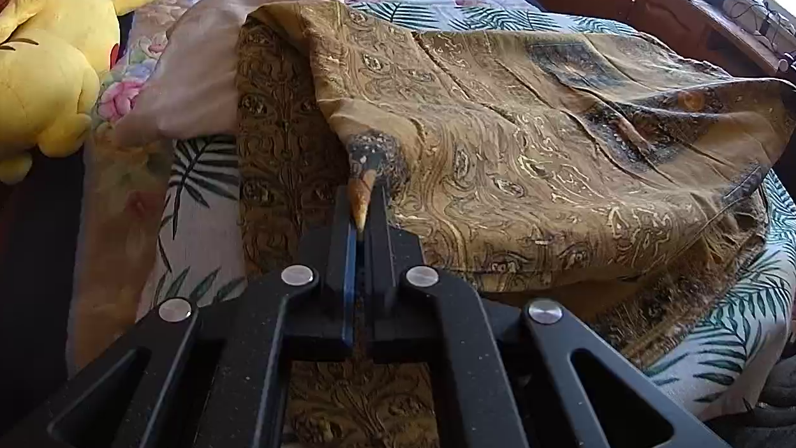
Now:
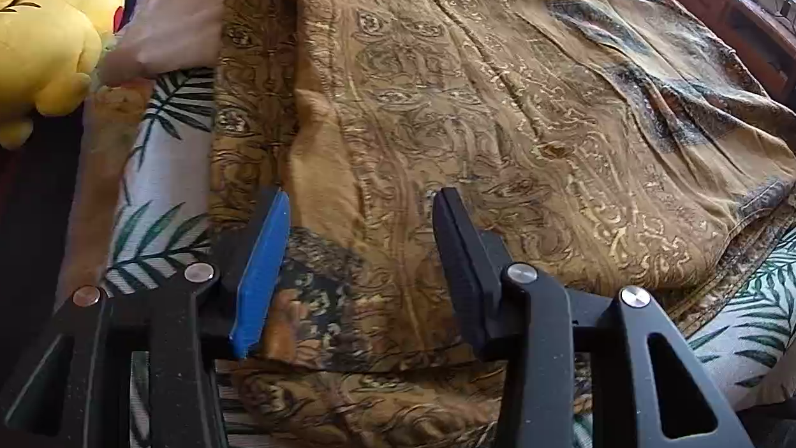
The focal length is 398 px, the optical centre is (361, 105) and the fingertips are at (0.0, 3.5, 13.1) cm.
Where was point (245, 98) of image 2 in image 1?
[266, 169]
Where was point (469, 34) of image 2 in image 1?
[456, 80]
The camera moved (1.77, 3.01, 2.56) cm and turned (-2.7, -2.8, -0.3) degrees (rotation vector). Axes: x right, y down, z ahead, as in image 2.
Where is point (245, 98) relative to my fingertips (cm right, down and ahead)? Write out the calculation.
Match in image 1: (266, 169)
Lens distortion: small
Without the rotation = (266, 169) rotated by (2.7, 2.8, 0.3) degrees = (287, 149)
Parallax in y = 149 - 98 = 51 px
Pixels from centre = 149 - 105 = 44 px
Depth = (focal length * move down - pixels from centre * move ahead) / parallax = (398 * 3.01 - 44 * 2.56) / 51 = (1197.98 - 112.64) / 51 = 1085.34 / 51 = 21.3 cm
Right of the camera: about -6.4 cm
Down from the camera: about -0.4 cm
Offset = (right, down, depth) - fingertips = (-6.4, -0.4, 21.3) - (0.0, 3.5, 13.1) = (-6.4, -3.9, 8.2) cm
Would closing now pinch that exact spot? no
